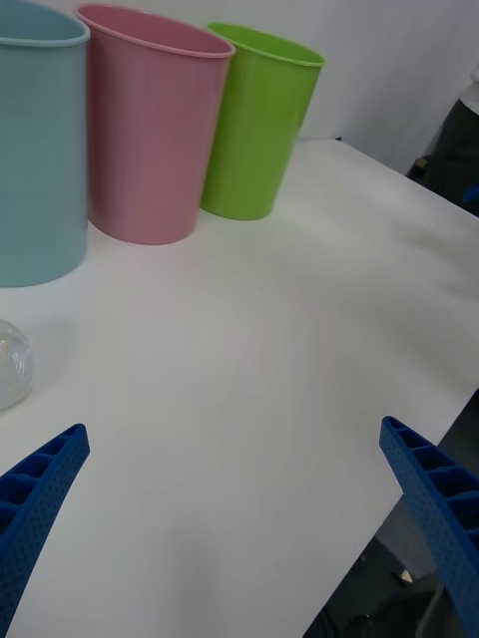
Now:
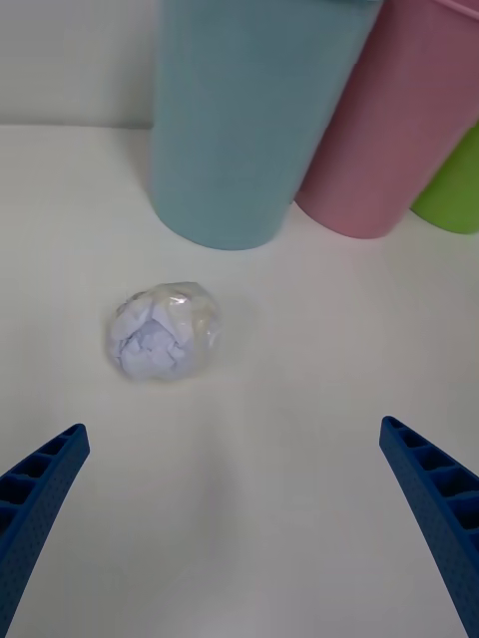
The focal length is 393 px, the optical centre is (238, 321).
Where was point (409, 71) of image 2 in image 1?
[136, 95]
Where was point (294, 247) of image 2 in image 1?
[102, 265]
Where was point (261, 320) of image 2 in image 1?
[79, 335]
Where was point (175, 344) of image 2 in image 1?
out of view
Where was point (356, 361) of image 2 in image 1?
[176, 343]
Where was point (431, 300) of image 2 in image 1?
[235, 277]
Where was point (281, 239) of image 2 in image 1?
[88, 261]
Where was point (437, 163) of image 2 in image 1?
[199, 165]
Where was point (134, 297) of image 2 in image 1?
out of view
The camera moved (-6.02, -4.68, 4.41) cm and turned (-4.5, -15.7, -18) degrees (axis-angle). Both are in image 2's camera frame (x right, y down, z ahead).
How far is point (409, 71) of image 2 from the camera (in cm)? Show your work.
In image 1: (136, 95)
Lens distortion: small
Without the rotation = (136, 95) rotated by (4.5, 15.7, 18) degrees = (324, 50)
Disparity in x = 324 - 409 = -85 px
Pixels from centre = 324 - 238 = 86 px
Depth = (focal length × move right - pixels from centre × move ahead) / disparity = (393 × (-6.02) - 86 × 4.41) / (-85) = (-2365.86 - 379.26) / (-85) = -2745.12 / (-85) = 32.3 cm
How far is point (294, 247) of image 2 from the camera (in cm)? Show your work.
In image 1: (102, 265)
Lens distortion: small
Without the rotation = (102, 265) rotated by (4.5, 15.7, 18) degrees = (239, 215)
Disparity in x = 239 - 294 = -55 px
Pixels from centre = 239 - 238 = 1 px
Depth = (focal length × move right - pixels from centre × move ahead) / disparity = (393 × (-6.02) - 1 × 4.41) / (-55) = (-2365.86 - 4.41) / (-55) = -2370.27 / (-55) = 43.1 cm
